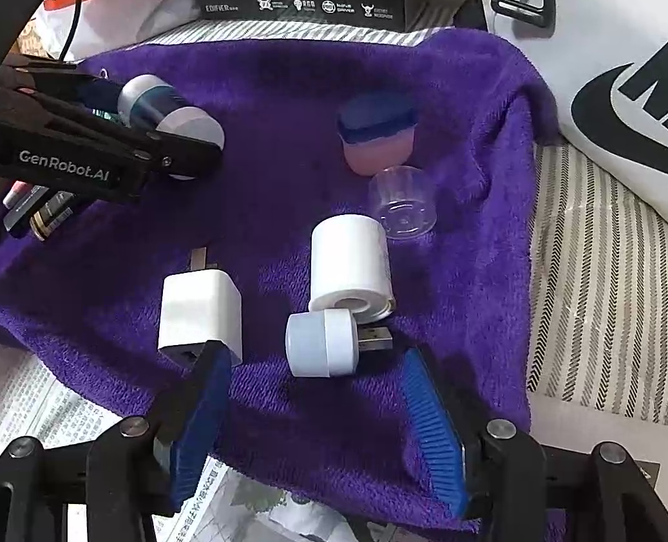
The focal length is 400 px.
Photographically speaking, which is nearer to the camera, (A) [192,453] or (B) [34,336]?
(A) [192,453]

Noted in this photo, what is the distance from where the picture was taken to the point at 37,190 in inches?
7.95

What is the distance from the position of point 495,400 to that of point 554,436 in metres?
0.046

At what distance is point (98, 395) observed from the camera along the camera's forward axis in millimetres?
110

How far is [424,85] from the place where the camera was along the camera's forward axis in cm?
19.2

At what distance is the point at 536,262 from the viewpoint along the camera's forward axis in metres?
0.160

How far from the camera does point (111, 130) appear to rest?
0.132m

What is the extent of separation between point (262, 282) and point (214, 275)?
0.030 m

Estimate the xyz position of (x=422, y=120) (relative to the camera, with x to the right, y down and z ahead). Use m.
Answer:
(0.047, -0.078, 0.193)

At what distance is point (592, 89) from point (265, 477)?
207 millimetres

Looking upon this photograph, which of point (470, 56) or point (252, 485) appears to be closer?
point (252, 485)

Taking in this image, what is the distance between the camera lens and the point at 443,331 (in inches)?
5.51

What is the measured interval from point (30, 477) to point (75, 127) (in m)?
0.115

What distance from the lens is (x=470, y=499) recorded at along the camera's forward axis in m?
0.064

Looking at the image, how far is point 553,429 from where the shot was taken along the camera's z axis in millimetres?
119

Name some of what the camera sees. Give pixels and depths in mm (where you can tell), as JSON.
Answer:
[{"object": "white roll", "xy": [348, 266], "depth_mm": 130}, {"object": "small USB plug", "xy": [323, 344], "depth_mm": 124}, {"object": "blue-lidded pink jar", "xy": [377, 131], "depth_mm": 161}, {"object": "clear cap", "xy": [403, 202]}, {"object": "white charger", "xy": [200, 318], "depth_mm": 127}]

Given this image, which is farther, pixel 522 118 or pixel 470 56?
pixel 470 56

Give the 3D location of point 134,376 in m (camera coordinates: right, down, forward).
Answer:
(-0.073, 0.040, 0.130)
